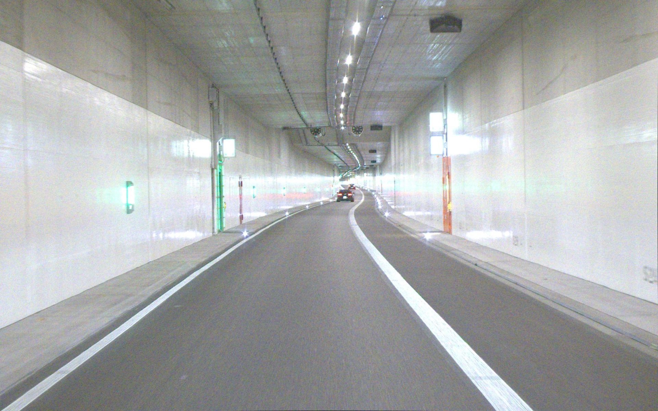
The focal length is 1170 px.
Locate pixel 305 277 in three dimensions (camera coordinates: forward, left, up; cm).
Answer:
(2087, 38, -135)

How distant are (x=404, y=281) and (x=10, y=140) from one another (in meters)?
9.47

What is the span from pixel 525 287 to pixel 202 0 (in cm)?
747

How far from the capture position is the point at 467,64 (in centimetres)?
3211

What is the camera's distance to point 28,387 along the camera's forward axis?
9.15 m

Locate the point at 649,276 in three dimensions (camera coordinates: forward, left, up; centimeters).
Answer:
(1525, -419, -97)

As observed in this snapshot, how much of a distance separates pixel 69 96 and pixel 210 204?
1844cm

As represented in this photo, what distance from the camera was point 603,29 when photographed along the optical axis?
17565 millimetres

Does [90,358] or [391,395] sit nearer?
[391,395]

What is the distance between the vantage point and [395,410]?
8292 millimetres

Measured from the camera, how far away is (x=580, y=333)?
13.1m

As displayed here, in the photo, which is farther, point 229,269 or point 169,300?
point 229,269

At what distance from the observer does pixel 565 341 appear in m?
12.3

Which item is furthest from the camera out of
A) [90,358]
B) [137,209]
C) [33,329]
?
[137,209]

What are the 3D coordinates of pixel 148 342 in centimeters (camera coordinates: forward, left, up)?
(1196, 181, -143)

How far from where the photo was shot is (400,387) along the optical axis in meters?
9.38

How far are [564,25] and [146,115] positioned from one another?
7.75m

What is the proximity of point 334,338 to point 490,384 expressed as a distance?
10.7 ft

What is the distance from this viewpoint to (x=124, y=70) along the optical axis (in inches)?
773

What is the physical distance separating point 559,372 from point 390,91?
3169 cm

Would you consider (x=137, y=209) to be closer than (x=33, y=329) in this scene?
No

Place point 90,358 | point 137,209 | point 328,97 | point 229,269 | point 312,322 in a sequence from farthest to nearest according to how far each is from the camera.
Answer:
point 328,97
point 229,269
point 137,209
point 312,322
point 90,358

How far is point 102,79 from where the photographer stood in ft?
58.0
